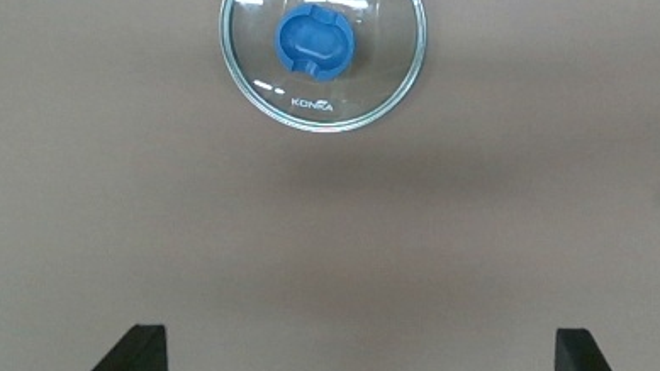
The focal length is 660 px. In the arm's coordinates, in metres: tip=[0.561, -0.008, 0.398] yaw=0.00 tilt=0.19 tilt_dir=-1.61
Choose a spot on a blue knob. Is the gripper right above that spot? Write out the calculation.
Blue knob: at (316, 41)
Going straight down, the gripper lands at: (395, 35)
Gap right in the image ~ -0.061 m
Gap up in the image ~ 0.004 m
Image right, in the arm's axes = (cos(yaw), sin(yaw)) = (cos(0.00), sin(0.00)) = (1.000, 0.000)
Image up, in the arm's axes = (-sin(yaw), cos(yaw)) = (0.000, 1.000)
Move = gap right * image right + gap up * image up = -0.061 * (1.000, 0.000) + 0.004 * (0.000, 1.000) = (-0.061, 0.004) m
Goal = tip + move = (0.561, -0.008) + (-0.061, 0.004) = (0.500, -0.004) m
Length of the move = sqrt((-0.061)**2 + 0.004**2) = 0.061 m
Lined up (within 0.02 m)? 0.061 >= 0.02, so no
